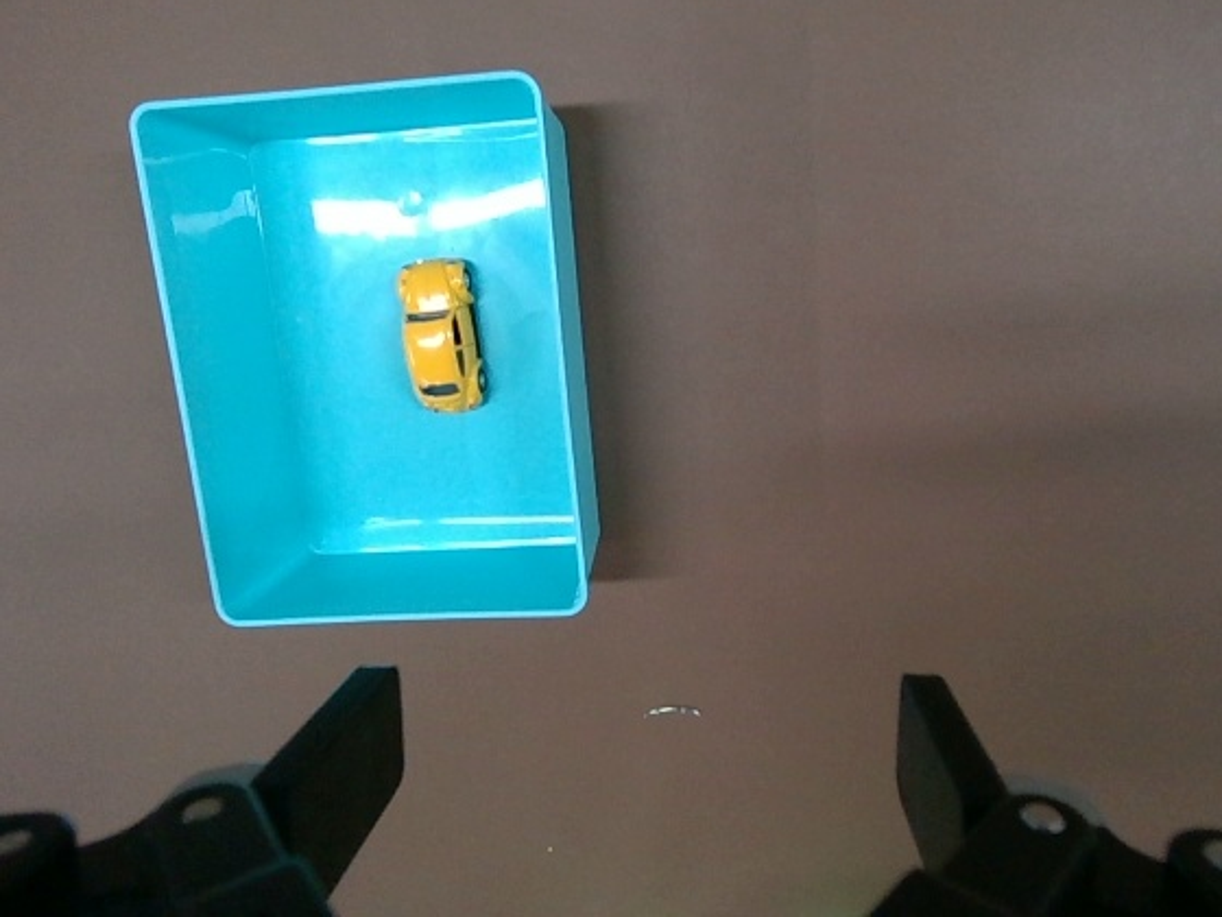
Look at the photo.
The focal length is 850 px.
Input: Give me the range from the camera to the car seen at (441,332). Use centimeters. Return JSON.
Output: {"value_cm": 55.9}
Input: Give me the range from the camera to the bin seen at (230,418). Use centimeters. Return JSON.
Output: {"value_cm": 54.9}
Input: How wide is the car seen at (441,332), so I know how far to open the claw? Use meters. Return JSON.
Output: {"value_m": 0.047}
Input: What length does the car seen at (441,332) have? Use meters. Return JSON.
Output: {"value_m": 0.103}
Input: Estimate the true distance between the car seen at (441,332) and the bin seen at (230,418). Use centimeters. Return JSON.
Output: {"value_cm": 14.8}
